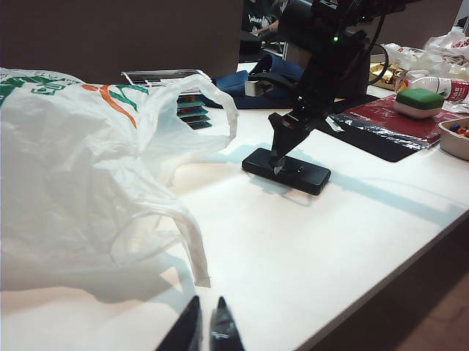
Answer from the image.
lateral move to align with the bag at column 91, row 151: Left 127 millimetres.
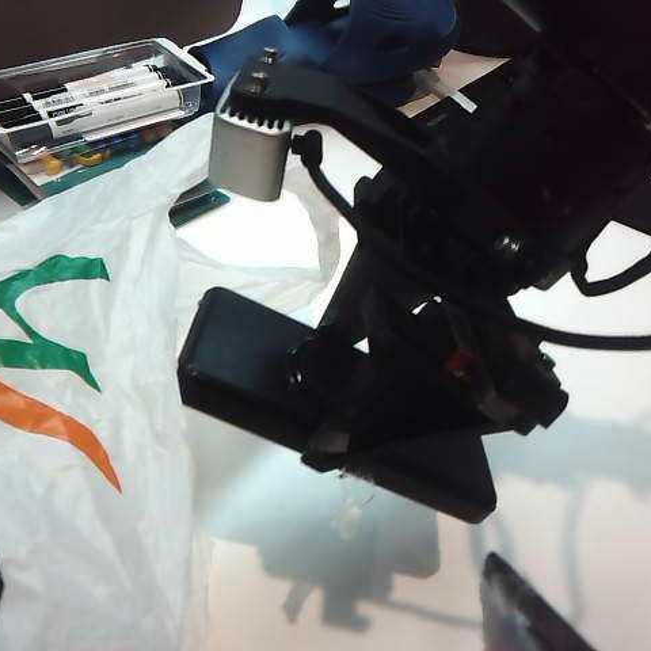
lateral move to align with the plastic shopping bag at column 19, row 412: Left 66 millimetres.
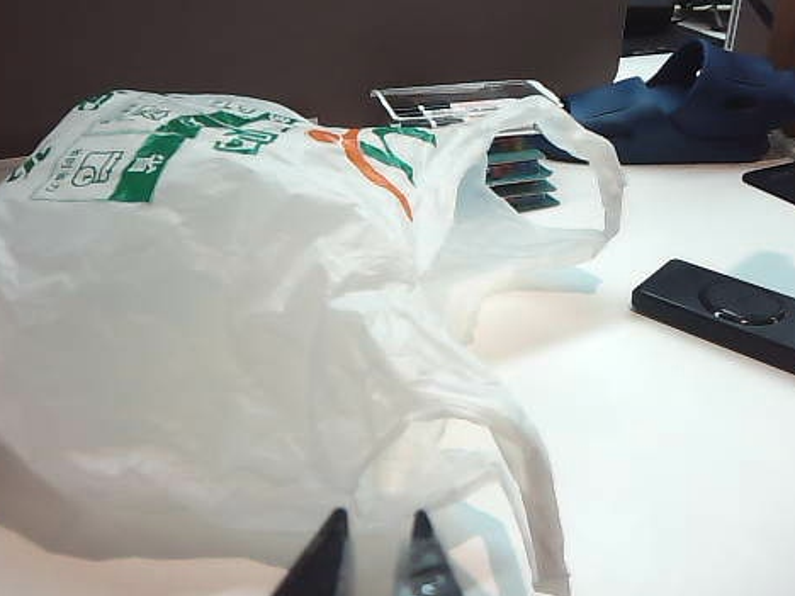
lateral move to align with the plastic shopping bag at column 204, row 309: Left 106 millimetres.
